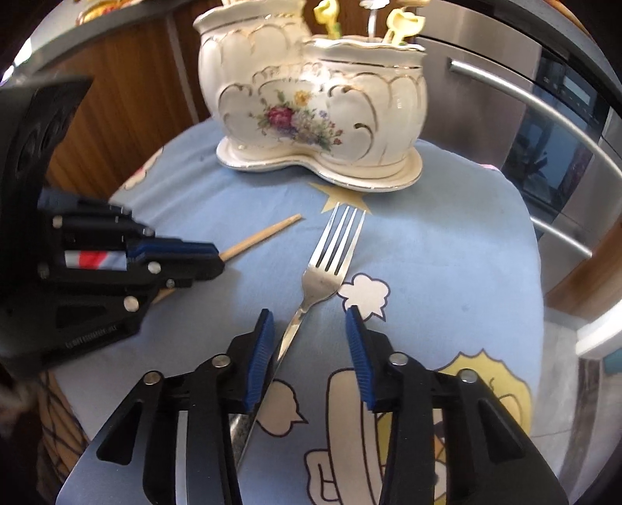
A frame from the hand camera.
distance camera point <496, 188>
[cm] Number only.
18.4
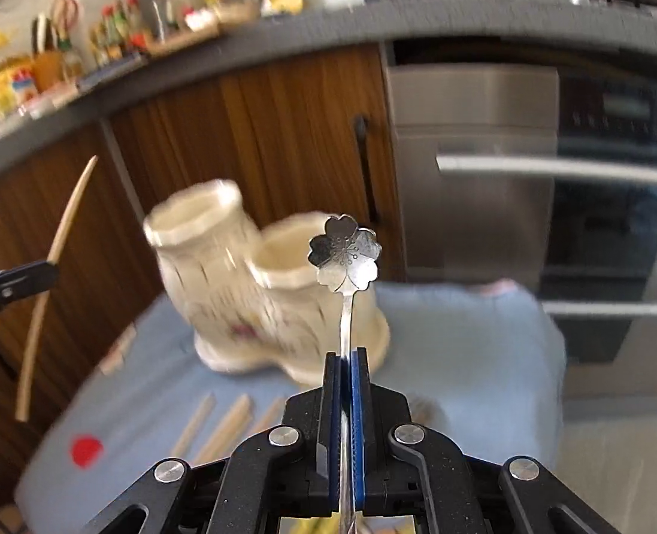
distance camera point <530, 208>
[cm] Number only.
41.9
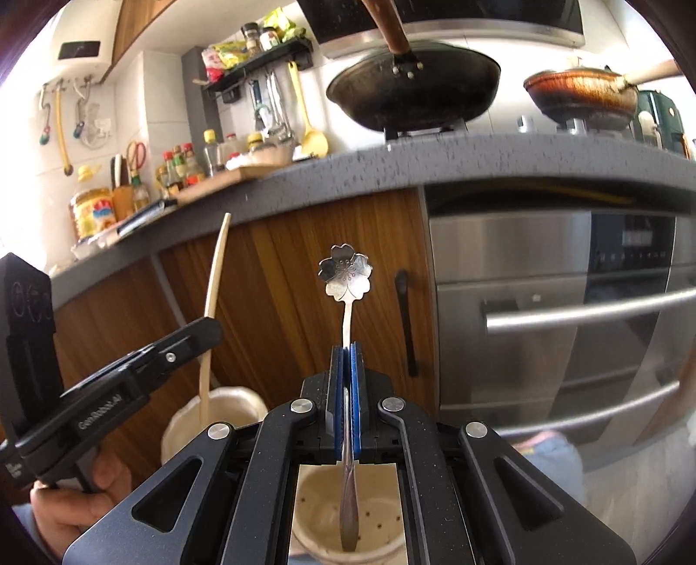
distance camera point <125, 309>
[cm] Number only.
35.0
